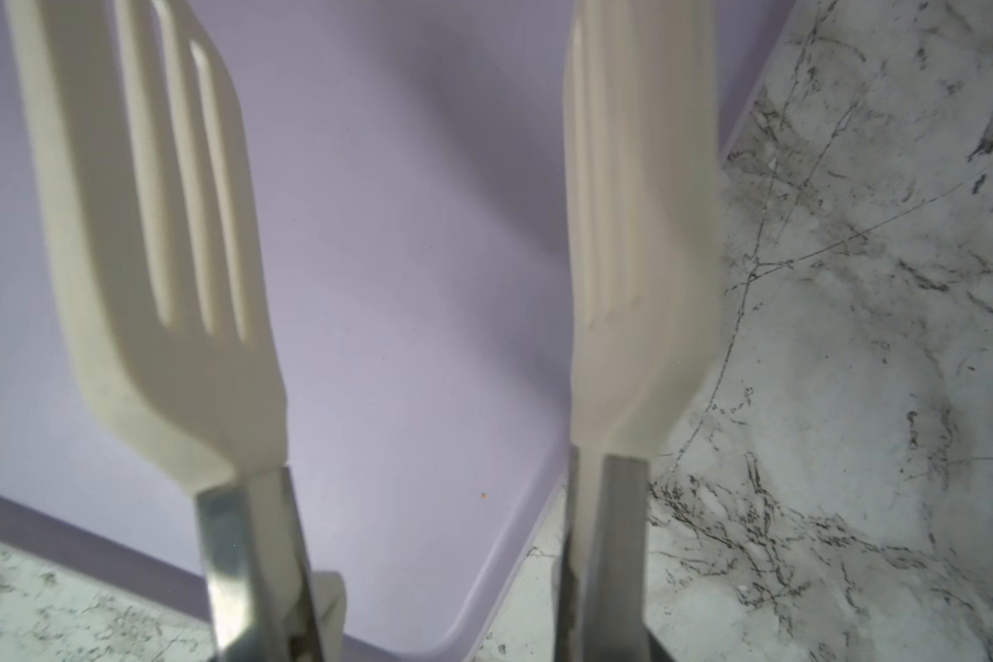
The axial distance from the jaws to the lilac tray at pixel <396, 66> is 132 mm.
Compared with the fingertips, the lilac tray sits off to the side by 21 mm left.
The gripper, to aim squarely at the lilac tray, must move in the image up.
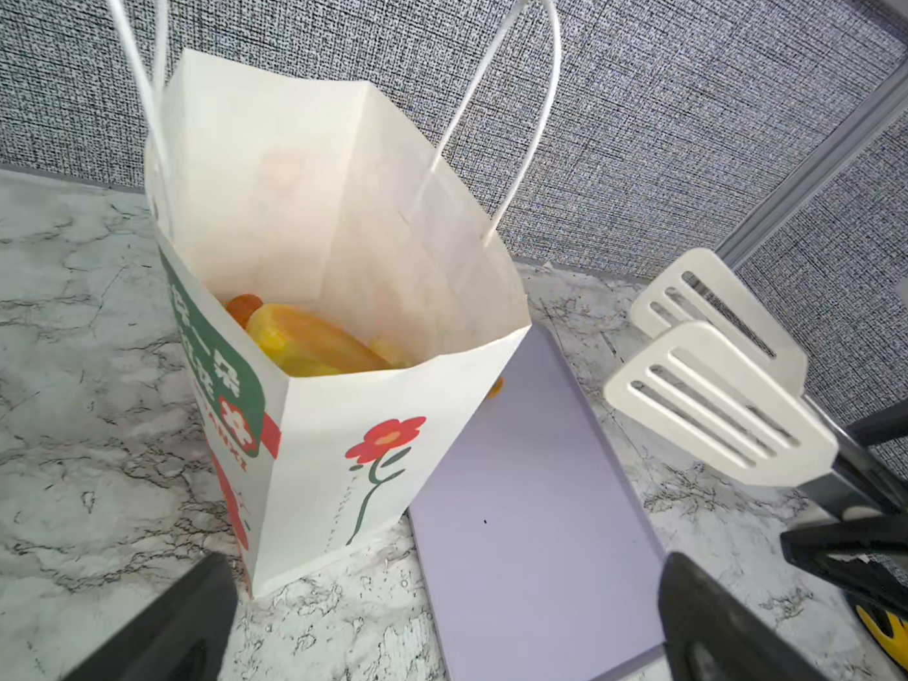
The axial distance from the jaws to the bag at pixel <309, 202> is 270 mm.
Compared with the fingertips, the lilac tray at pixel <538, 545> sits off to the side by 96 mm right.
The gripper, to aim squarely at the bag, must move in the image up.
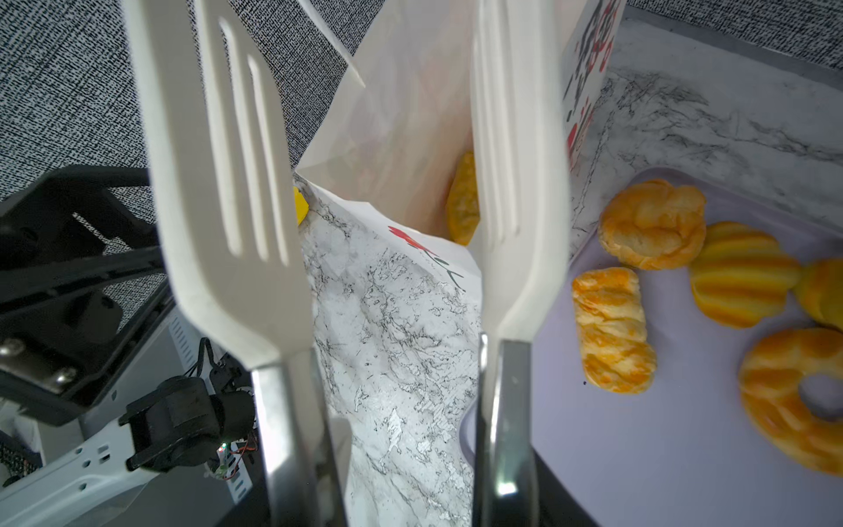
The axial distance from the jaws to the lilac tray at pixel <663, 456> is 109 mm.
Compared with the fingertips, the golden roll at pixel <742, 271> sits off to the side by 286 mm right.
The gripper, to aim squarely at the lilac tray, must move in the image down.
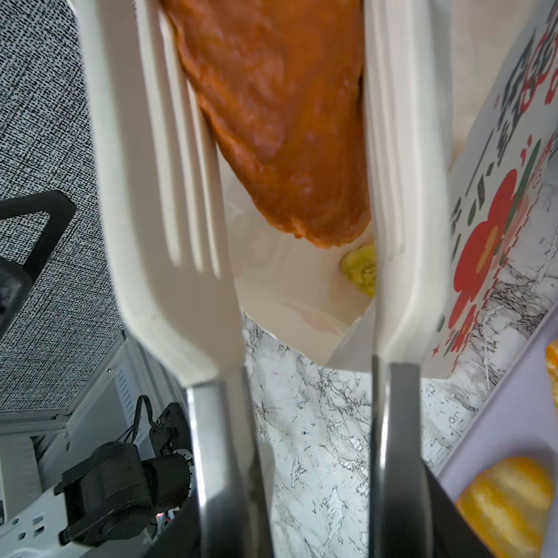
The axial distance from the jaws to the orange-brown bread at pixel <270, 56> is 21 mm.
Compared with the fingertips, the orange-brown bread at pixel <270, 56> sits off to the side by 13 mm left.
The gripper, to aim squarely at the orange-brown bread at pixel <270, 56>, must move in the image up.
